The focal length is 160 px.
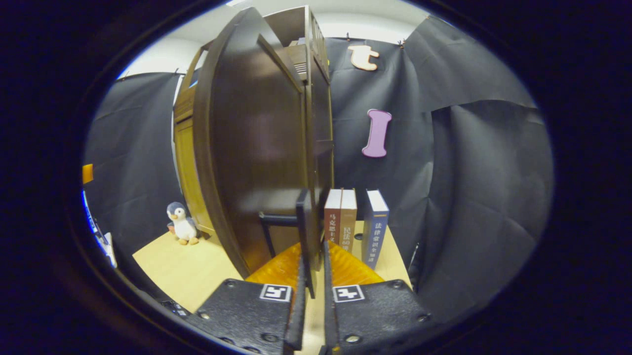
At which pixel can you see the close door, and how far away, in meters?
[252,148], 0.118 meters

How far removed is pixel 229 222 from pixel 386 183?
914 mm

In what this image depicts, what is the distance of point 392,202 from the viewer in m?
0.89

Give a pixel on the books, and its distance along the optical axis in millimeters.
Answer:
[353, 224], 332 millimeters

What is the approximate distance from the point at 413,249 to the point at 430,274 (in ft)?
1.05

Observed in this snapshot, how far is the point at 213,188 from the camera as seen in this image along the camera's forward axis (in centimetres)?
8.2

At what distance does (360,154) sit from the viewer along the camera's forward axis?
856 millimetres

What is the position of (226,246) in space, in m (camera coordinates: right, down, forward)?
(-0.068, 0.057, 0.096)

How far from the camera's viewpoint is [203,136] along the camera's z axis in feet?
0.24

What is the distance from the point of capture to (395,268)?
0.32m

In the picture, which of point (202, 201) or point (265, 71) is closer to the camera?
point (265, 71)

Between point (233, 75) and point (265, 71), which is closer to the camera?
point (233, 75)

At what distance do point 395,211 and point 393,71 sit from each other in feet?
3.53

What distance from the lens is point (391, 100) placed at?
77.3cm

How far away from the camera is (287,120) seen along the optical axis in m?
0.19

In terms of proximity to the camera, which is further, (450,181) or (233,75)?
(450,181)

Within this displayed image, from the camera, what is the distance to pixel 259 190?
13.0 centimetres

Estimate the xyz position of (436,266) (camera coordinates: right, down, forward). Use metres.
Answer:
(0.648, 0.521, 0.544)

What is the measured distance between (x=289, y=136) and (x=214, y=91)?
0.433 feet
